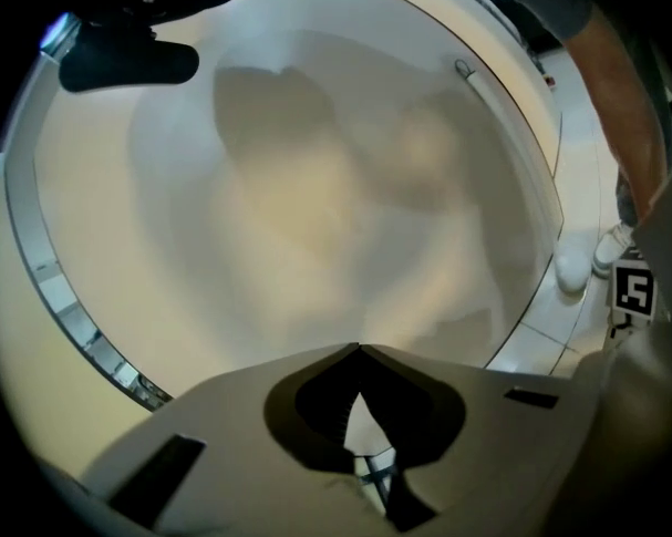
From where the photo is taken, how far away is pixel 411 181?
0.481 feet

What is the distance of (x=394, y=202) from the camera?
15.1 cm

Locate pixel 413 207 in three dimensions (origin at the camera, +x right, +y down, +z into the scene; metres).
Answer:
(0.078, -0.062, 0.153)

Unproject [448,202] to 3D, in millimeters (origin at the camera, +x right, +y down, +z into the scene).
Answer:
(123, -73, 154)

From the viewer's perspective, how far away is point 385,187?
0.481ft

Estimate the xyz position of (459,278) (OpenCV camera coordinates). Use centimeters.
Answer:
(15.3, 1.3, 17.6)

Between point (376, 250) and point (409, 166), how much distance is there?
93 mm

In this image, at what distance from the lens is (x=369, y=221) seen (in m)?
0.154

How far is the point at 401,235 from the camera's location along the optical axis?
0.159 metres

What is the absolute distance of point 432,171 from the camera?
0.476 feet

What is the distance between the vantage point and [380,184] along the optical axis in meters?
0.146

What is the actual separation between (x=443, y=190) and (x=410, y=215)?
5.1cm

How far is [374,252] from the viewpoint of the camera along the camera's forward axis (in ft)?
0.530

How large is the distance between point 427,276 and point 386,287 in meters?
0.050

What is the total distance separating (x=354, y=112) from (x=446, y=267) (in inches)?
7.62

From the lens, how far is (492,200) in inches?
6.18
